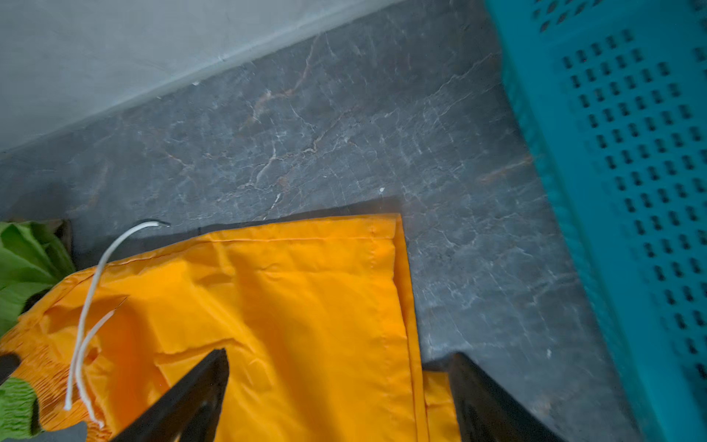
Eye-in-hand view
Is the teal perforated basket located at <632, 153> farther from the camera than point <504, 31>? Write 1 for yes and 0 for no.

1

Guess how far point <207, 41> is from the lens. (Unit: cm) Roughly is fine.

28cm

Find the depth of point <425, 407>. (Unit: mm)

204mm

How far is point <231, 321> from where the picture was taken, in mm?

242mm

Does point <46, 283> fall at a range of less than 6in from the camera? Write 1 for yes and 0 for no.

0

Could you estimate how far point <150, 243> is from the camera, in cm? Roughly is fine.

33cm

